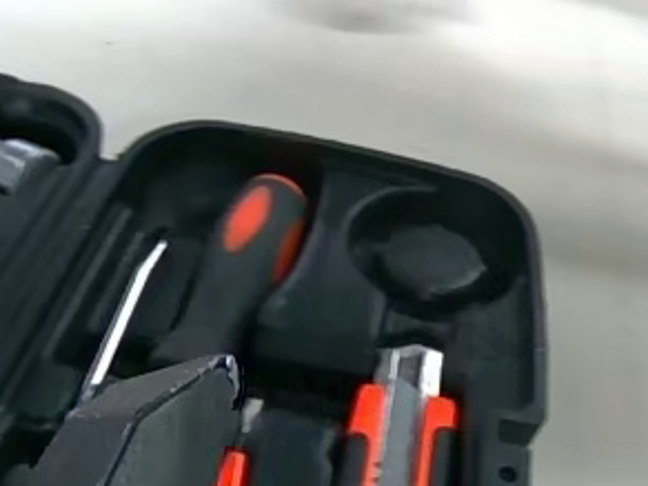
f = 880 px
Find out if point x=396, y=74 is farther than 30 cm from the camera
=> yes
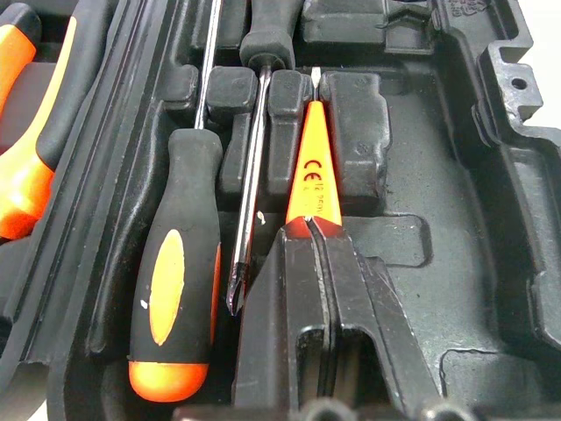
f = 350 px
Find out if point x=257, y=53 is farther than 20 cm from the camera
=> no
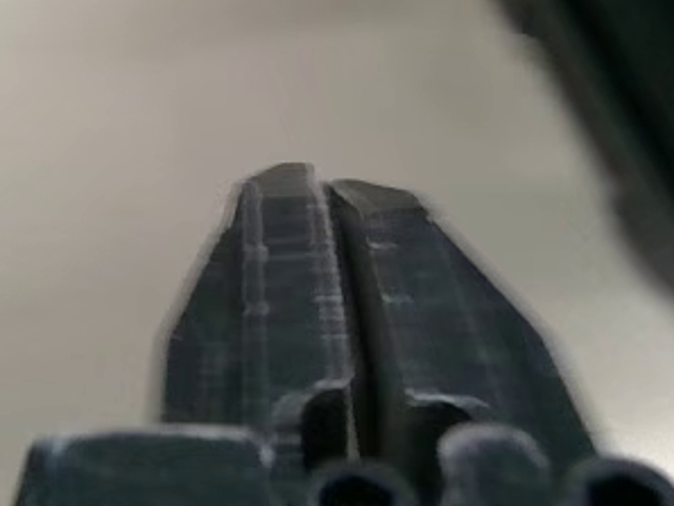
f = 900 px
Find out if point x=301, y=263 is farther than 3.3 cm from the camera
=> yes
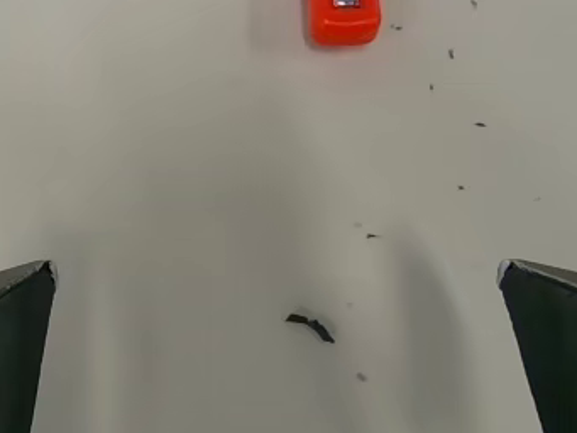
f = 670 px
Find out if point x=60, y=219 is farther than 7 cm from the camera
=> yes
